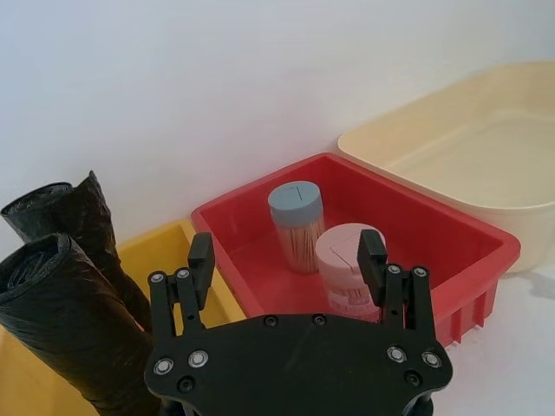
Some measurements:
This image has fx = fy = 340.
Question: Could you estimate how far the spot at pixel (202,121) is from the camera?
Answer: About 0.363 m.

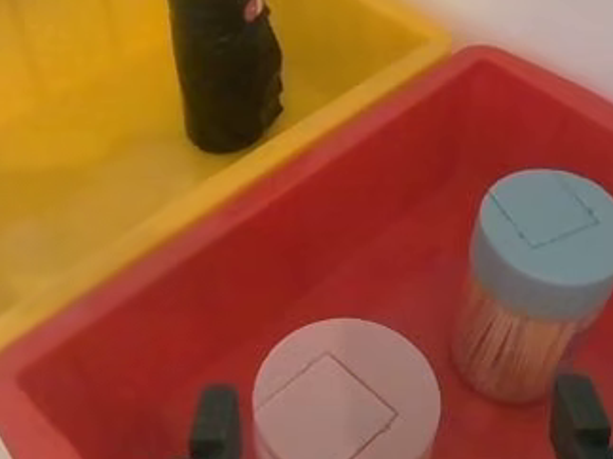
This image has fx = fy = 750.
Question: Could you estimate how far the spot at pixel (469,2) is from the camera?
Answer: About 0.355 m.

